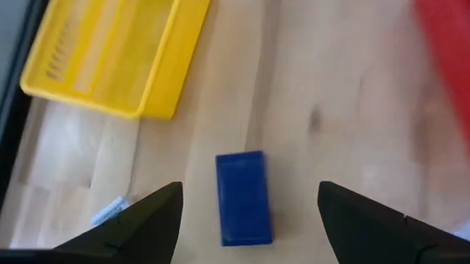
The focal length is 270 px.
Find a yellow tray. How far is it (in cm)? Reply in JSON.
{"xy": [116, 48], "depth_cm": 24.3}
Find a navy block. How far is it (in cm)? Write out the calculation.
Pixel: (243, 198)
Edges: (241, 152), (247, 245)
Size in pixels = sqrt((247 - 241)^2 + (245 - 152)^2) = 93 px
Actual size ≈ 5.9 cm
Depth = focal length * actual size / size in pixels = 270 * 5.9 / 93 = 17.1 cm
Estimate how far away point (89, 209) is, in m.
0.225
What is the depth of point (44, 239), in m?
0.234
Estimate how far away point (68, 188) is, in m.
0.234
